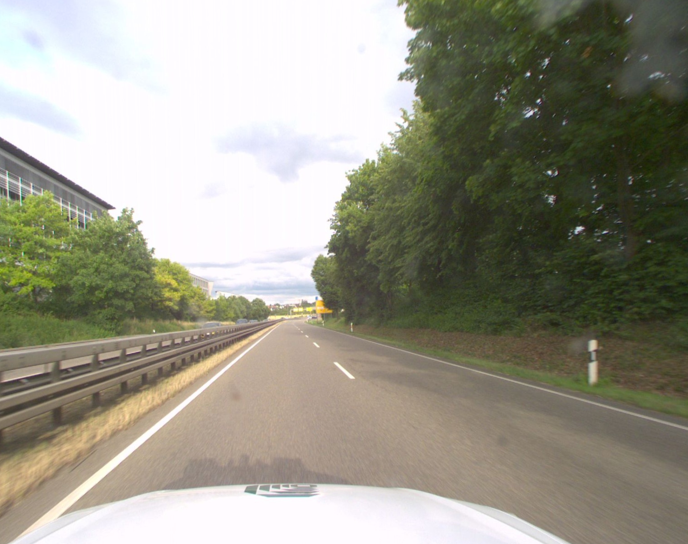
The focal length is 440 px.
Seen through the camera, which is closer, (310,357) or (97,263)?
(310,357)

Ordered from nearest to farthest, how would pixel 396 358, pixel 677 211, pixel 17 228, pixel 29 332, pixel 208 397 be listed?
pixel 208 397 → pixel 677 211 → pixel 396 358 → pixel 29 332 → pixel 17 228

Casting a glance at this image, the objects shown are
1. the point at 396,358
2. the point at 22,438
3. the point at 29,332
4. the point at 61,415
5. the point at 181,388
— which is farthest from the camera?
the point at 29,332

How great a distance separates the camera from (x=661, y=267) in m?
13.7

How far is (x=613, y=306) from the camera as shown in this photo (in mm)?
15472

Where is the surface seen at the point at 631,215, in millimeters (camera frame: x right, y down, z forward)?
(8216, -1522, 14728)

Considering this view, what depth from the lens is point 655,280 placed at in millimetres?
13990

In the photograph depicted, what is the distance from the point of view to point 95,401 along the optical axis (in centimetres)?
751

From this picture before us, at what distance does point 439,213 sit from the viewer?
24987mm

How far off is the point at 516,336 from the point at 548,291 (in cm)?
277

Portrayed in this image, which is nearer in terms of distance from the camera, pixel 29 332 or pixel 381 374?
pixel 381 374

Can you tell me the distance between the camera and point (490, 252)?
22463mm

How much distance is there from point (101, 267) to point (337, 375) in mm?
32021

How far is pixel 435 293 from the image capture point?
3211 cm

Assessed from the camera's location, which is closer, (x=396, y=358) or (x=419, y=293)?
(x=396, y=358)

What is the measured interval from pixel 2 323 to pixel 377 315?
36453mm

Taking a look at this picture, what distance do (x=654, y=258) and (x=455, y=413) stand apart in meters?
9.90

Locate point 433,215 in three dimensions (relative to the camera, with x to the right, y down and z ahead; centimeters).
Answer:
(450, -287, 2515)

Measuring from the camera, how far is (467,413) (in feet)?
23.0

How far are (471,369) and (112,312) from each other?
34.4m

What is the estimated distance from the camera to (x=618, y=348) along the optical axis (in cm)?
1432

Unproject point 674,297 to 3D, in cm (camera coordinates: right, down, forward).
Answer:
(906, 80, 1411)

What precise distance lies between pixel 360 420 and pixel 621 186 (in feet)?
37.0
